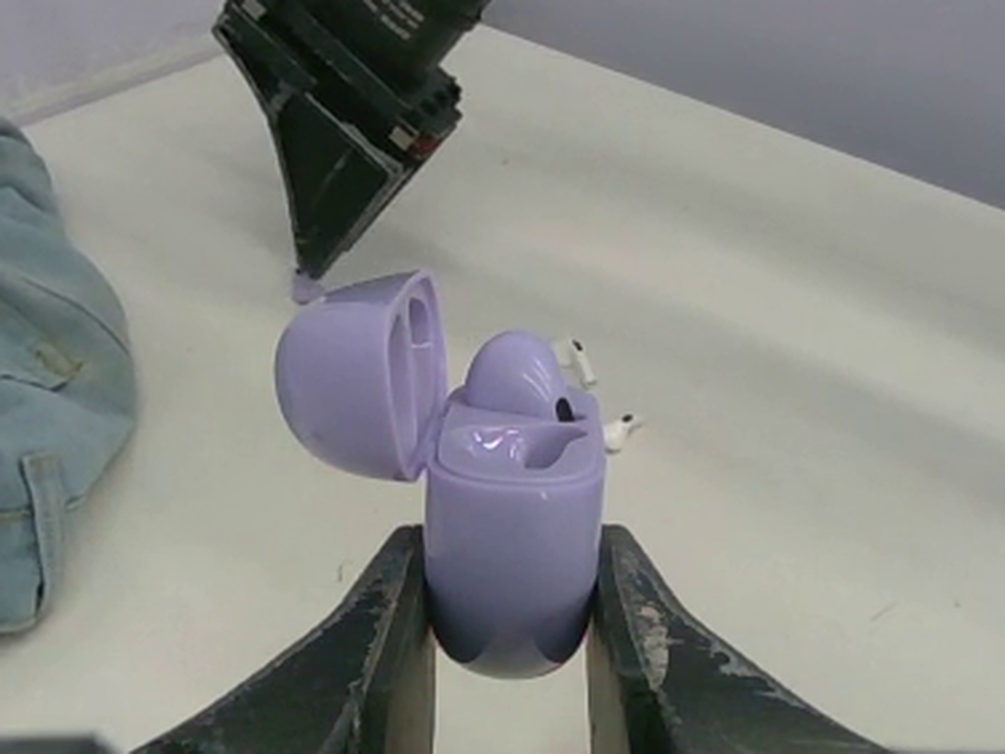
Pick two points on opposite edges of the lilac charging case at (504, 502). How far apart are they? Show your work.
Real size ≈ 4.7 cm
Edges: (355, 287), (587, 623)
Size in pixels = sqrt((587 - 355)^2 + (623 - 287)^2) = 408 px
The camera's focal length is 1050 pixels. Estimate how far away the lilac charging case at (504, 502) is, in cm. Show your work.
Distance from the camera = focal length * real size / size in pixels = 1050 * 4.7 / 408 = 12.1 cm
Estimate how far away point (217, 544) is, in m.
0.401
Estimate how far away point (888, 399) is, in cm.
51.5
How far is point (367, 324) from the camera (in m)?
0.114
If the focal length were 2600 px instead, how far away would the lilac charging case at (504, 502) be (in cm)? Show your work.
Distance from the camera = focal length * real size / size in pixels = 2600 * 4.7 / 408 = 30.0 cm
